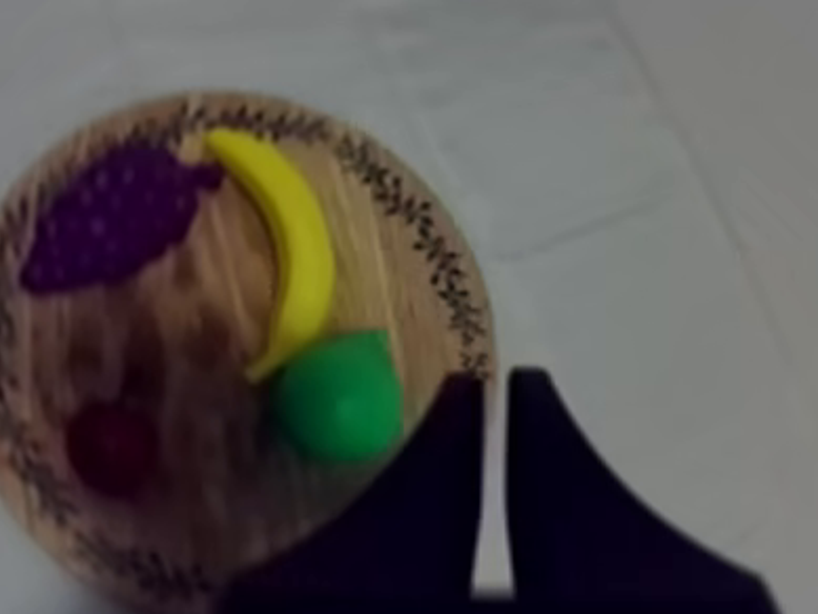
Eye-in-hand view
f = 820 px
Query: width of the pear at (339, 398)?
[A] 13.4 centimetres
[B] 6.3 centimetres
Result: B
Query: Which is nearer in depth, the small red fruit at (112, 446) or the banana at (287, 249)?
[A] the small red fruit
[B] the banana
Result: A
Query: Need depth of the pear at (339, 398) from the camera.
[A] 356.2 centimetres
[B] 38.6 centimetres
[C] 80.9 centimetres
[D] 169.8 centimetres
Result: B
